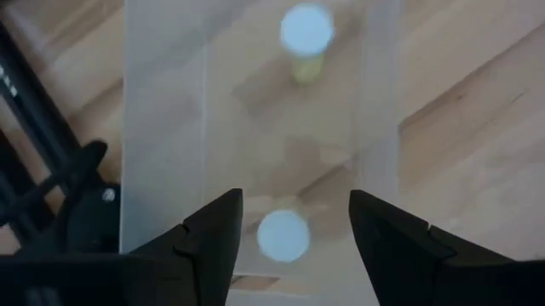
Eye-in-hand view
how far left right up down to get on the bin located at (170, 127)
(1) 94 mm to the left, 0 mm up
(2) 94 mm to the right, 0 mm up
(1) 94 mm to the left, 0 mm up
how far ahead along the gripper direction is the bin located at (170, 127)
(1) 56 mm
(2) 120 mm
(2) 120 mm
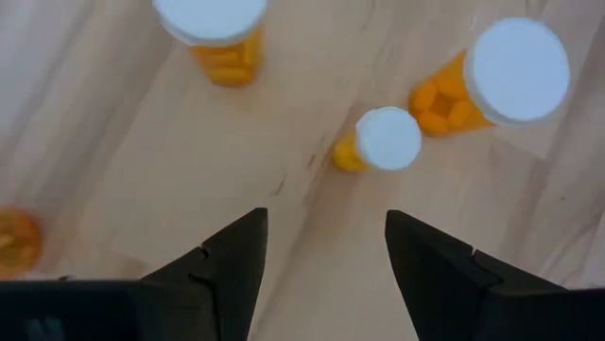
how far left right up down to get on the cap
(1) 45 mm to the right, 71 mm up
(2) 45 mm to the left, 71 mm up
(3) 45 mm to the left, 71 mm down
(4) 45 mm to the right, 71 mm down
(2) 45 mm to the left, 71 mm up
how far ahead along the gripper direction is the cap
(1) 32 mm
(2) 53 mm
(1) 32 mm
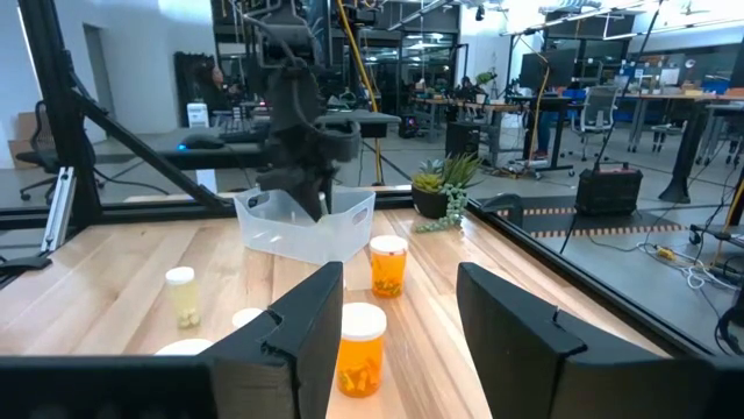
how far left right up down to get on the bottle
(1) 17 mm to the left, 146 mm down
(2) 17 mm to the left, 146 mm up
(1) 17 mm to the left, 146 mm down
how far ahead along the gripper direction is the bottle
(1) 422 mm
(2) 292 mm
(3) 202 mm
(4) 140 mm
(4) 140 mm
